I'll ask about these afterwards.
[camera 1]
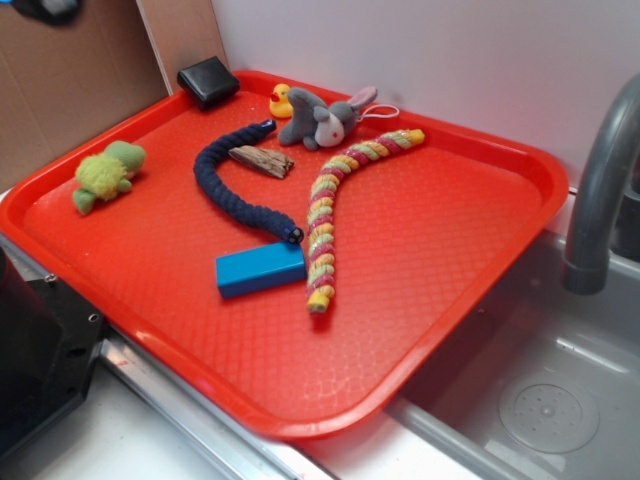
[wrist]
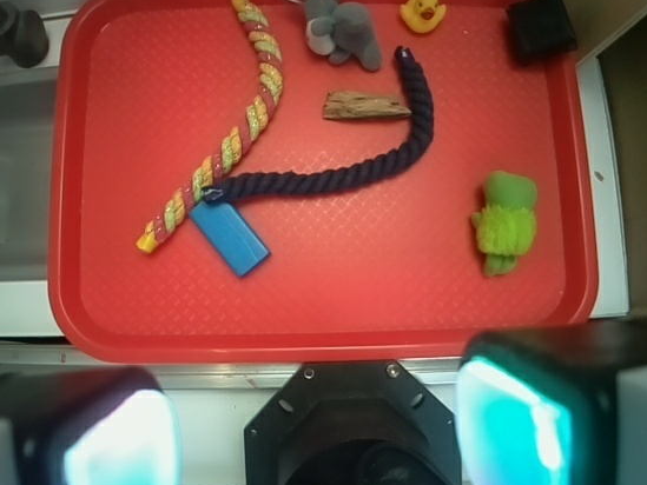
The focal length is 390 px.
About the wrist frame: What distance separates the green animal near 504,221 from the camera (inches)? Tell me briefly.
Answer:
It's roughly 10.1 inches from the lens.
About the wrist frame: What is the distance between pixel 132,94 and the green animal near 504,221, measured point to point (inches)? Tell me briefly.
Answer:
Around 11.2 inches.
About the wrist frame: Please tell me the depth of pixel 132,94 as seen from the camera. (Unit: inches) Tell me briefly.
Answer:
Depth: 11.4 inches.
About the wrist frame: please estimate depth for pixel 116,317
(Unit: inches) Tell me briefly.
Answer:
Pixel 116,317 sits about 10.7 inches away.
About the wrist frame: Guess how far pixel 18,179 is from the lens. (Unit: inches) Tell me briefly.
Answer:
11.0 inches.
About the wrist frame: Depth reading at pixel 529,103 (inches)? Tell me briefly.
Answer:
It's 11.7 inches away.
